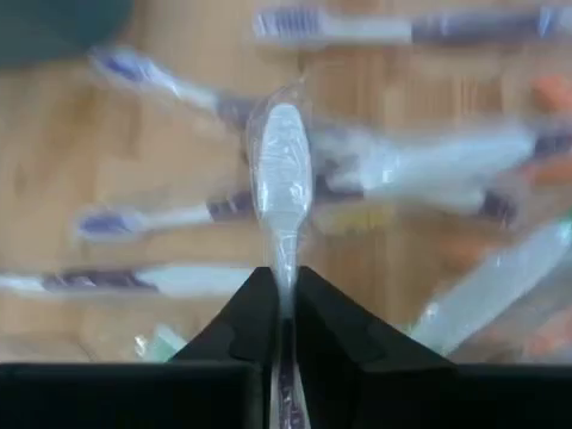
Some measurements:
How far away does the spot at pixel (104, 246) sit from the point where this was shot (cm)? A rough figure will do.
17 cm
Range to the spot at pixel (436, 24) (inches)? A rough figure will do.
6 in
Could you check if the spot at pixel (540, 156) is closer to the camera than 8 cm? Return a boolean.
false
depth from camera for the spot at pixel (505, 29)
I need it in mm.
158 mm
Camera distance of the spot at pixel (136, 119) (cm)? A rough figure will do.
18 cm
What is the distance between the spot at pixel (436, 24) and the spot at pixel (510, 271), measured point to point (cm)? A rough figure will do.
10 cm
